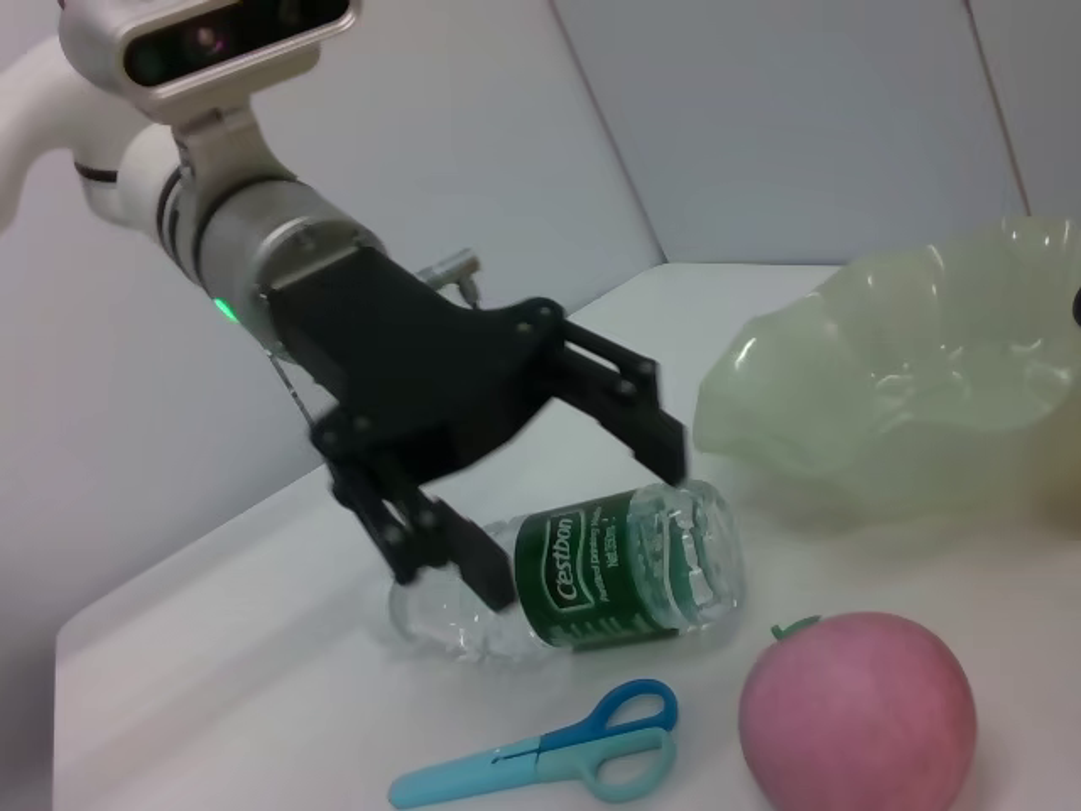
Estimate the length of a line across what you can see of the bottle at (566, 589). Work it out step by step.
True size ≈ 5.7 cm
Edges: (552, 511), (576, 646)
Size in pixels = √((576 - 552)² + (646 - 511)²) = 137 px
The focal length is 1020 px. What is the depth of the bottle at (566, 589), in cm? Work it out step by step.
Depth = focal length · true size / size in pixels = 1020 · 5.7 / 137 = 42.4 cm
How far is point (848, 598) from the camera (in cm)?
40.4
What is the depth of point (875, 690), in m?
0.27
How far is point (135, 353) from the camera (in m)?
0.80
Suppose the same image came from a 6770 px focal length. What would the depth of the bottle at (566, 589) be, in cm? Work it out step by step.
Depth = focal length · true size / size in pixels = 6770 · 5.7 / 137 = 281.7 cm
